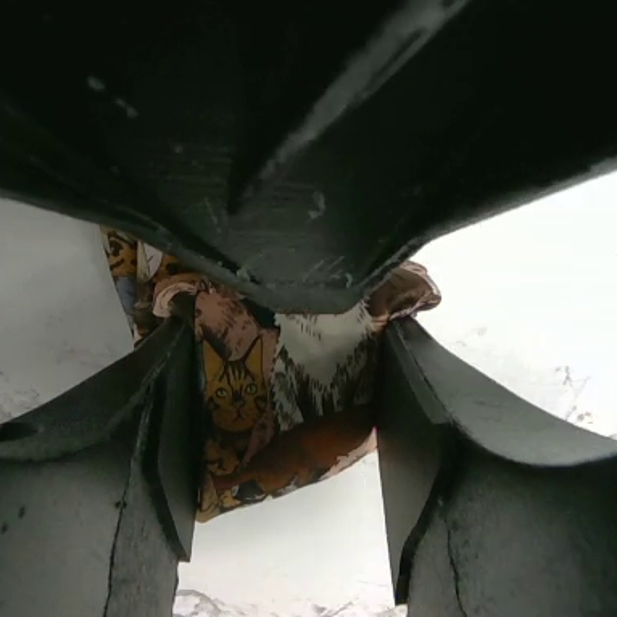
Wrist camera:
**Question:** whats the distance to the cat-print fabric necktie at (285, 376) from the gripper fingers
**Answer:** approx. 0.033 m

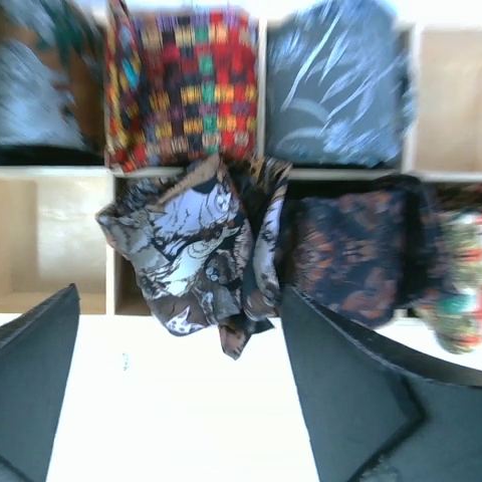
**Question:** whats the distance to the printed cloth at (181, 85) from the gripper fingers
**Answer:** approx. 0.094 m

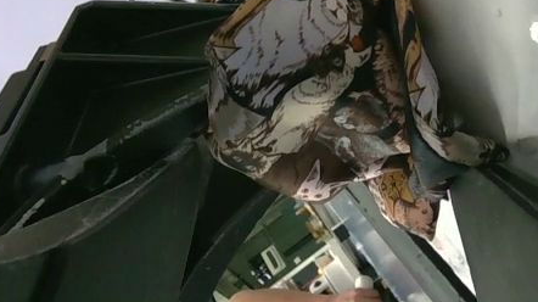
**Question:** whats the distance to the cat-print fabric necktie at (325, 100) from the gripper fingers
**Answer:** approx. 0.032 m

